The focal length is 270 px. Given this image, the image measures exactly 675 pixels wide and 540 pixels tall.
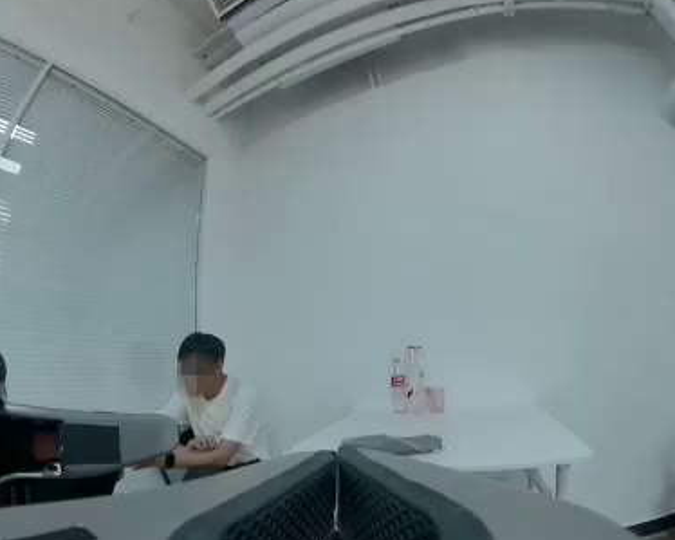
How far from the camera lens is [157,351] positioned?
118.1cm

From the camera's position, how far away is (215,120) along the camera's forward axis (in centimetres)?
184.0

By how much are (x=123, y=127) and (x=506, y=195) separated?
1.990 m

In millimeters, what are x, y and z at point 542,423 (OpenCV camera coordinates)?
(650, 458, 643)

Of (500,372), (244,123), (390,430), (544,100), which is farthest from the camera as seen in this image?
(244,123)

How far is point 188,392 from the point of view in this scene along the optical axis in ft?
3.268

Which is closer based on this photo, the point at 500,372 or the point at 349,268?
the point at 500,372

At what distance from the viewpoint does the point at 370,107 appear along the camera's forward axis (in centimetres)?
160.8

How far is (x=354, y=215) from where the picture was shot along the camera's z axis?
1.450 metres

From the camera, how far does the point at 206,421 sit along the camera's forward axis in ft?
3.195

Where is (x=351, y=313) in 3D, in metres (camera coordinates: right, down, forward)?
(0.066, 0.211, 1.320)

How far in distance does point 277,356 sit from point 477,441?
1.091m

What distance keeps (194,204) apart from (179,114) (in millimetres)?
645

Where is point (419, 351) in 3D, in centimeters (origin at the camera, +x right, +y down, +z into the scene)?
(36.1, 34.9, 112.0)

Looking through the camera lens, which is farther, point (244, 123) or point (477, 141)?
point (244, 123)

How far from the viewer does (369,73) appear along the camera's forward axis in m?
1.704

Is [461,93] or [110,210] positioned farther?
[461,93]

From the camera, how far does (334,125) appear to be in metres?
1.683

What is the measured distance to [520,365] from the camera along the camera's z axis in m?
0.962

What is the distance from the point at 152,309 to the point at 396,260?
1240mm

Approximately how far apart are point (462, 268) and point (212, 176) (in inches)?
63.93

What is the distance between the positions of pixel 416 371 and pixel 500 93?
157.6 cm

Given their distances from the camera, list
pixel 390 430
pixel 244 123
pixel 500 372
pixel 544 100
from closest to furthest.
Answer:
pixel 390 430, pixel 500 372, pixel 544 100, pixel 244 123
